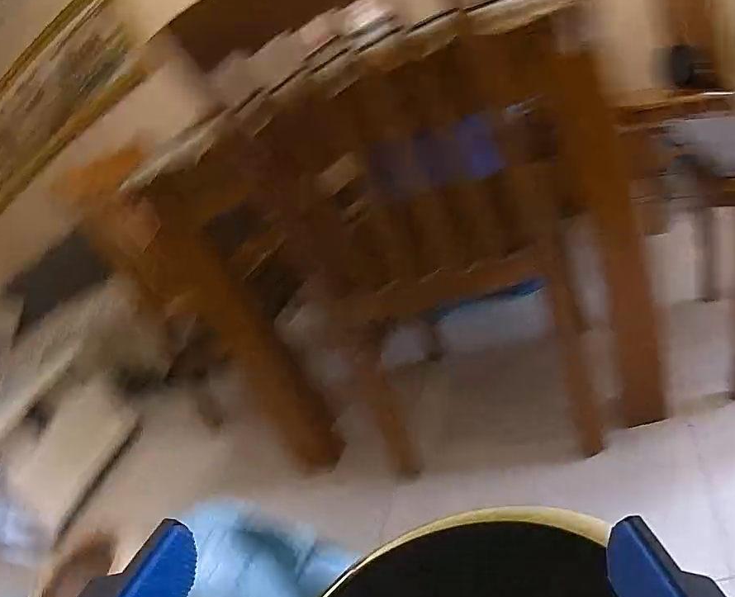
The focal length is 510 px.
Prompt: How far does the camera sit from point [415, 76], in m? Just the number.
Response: 0.612

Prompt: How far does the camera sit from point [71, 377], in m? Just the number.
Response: 1.625

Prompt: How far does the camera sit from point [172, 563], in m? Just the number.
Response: 0.092

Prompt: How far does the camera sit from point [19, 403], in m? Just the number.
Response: 1.324

